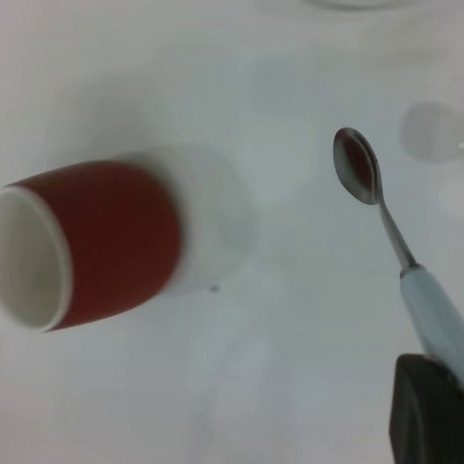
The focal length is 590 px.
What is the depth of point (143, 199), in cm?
34.0
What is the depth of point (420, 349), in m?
0.293
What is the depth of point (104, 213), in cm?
31.6
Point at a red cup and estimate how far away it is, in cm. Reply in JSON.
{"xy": [83, 237], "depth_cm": 30.2}
